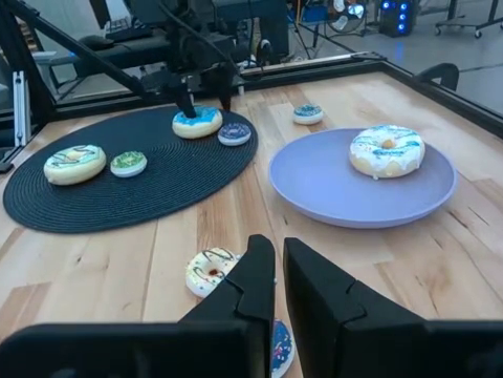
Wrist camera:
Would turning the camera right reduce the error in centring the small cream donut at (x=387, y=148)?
Yes
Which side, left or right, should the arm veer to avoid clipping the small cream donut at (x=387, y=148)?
Left
